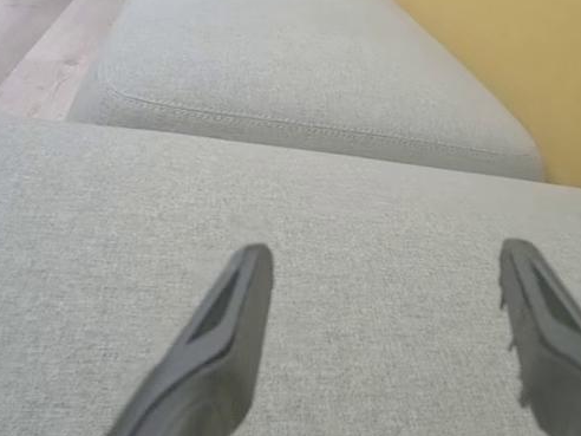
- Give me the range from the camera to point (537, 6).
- around 0.830 m
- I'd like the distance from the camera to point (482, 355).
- around 0.281 m
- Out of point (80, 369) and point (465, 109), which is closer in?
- point (80, 369)
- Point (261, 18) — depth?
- around 0.808 m
